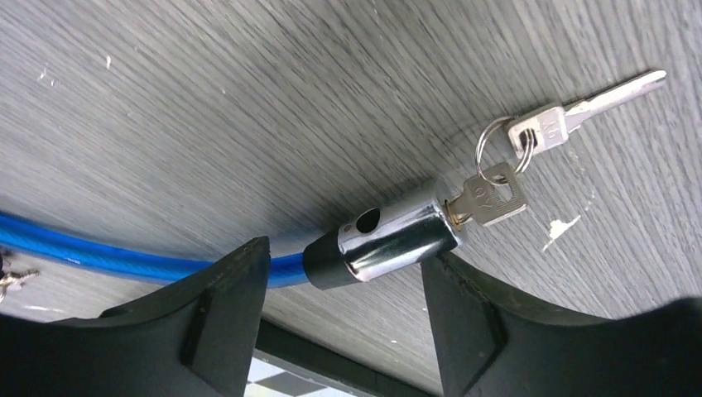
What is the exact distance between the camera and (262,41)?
9.5 cm

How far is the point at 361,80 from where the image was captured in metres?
0.10

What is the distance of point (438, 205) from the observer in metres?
0.11

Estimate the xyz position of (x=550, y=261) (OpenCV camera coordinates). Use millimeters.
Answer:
(89, 28, 158)

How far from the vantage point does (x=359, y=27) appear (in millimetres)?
92

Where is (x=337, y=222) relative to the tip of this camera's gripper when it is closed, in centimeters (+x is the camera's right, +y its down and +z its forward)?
(-0.2, -0.9, -0.3)

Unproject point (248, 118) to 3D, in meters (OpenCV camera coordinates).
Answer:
(-0.032, -0.026, 0.113)

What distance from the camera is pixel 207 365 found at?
0.08m

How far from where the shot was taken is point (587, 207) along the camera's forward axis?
0.437ft

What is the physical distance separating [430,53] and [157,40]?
0.07 m

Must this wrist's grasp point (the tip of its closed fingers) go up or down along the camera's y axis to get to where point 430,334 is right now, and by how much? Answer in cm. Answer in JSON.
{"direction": "down", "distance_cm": 6.4}

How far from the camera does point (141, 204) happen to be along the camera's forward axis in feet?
0.48

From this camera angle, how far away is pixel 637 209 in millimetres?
133

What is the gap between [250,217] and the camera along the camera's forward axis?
0.485 ft

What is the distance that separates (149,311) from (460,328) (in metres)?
0.07

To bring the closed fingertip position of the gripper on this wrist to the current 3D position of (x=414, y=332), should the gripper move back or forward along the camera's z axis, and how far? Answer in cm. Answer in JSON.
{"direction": "forward", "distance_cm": 6.6}

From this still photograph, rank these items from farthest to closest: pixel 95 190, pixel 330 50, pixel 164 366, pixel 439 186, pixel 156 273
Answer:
pixel 156 273
pixel 95 190
pixel 439 186
pixel 330 50
pixel 164 366

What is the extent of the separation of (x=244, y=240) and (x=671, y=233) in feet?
0.58

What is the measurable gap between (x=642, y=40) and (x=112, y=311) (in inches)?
5.54

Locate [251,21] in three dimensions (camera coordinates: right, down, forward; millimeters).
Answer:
(-26, -46, 92)

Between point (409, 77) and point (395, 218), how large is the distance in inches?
1.71

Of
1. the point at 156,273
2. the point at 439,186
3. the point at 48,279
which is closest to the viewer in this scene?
the point at 439,186

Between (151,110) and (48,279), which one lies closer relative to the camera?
(151,110)

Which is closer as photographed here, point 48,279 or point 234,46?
point 234,46

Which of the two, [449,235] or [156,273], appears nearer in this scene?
[449,235]

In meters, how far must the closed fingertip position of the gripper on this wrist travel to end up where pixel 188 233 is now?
0.07
